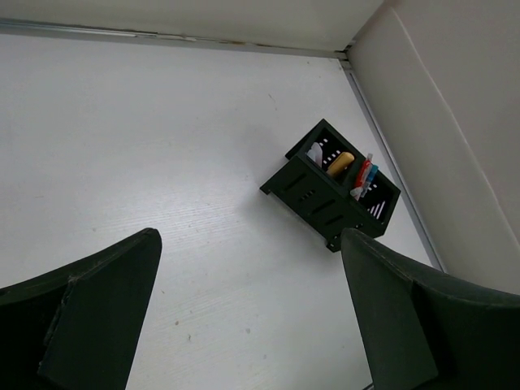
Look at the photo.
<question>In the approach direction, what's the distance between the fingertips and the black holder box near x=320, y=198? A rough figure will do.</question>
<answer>Still 24 centimetres.</answer>
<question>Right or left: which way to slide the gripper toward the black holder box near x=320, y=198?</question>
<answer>Right, no doubt.</answer>
